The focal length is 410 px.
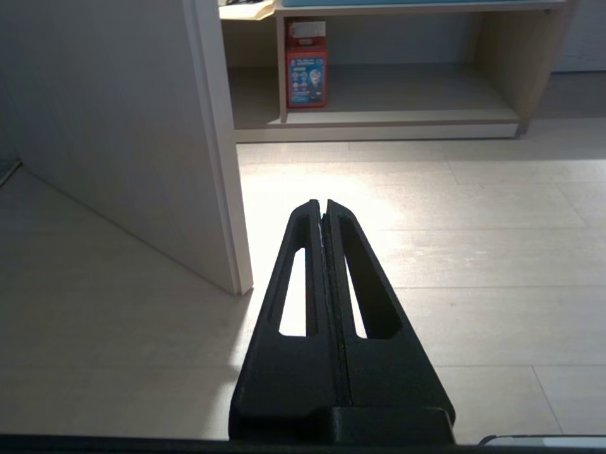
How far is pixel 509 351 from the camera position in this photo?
836 mm

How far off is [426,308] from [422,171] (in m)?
0.527

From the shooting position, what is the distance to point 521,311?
2.980ft

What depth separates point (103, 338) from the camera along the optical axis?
2.795 feet

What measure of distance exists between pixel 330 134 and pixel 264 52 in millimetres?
547

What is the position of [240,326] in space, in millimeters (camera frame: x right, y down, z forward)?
(-134, 214, 875)

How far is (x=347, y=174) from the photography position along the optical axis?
50.19 inches

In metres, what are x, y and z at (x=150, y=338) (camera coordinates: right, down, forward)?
(-0.323, 0.237, 0.851)

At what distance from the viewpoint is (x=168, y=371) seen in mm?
800

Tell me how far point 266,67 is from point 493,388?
1423 millimetres

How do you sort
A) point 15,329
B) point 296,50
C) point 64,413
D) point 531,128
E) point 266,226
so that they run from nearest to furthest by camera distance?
point 64,413 < point 15,329 < point 266,226 < point 296,50 < point 531,128

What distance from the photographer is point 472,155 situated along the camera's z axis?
53.40 inches

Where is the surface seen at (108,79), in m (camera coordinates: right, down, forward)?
(-0.351, -0.267, 0.723)

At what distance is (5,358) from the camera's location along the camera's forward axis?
2.694ft

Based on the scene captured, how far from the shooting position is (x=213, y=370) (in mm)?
802

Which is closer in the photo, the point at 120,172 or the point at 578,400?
the point at 578,400

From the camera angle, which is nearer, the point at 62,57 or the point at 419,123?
the point at 62,57

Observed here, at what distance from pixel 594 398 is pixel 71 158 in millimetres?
1254

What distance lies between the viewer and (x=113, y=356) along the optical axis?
823mm

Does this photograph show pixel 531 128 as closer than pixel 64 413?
No

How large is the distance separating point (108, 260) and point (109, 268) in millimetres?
30

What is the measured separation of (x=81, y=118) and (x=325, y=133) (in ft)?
2.521

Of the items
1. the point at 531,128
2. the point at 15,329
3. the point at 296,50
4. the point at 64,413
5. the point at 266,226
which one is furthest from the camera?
the point at 531,128
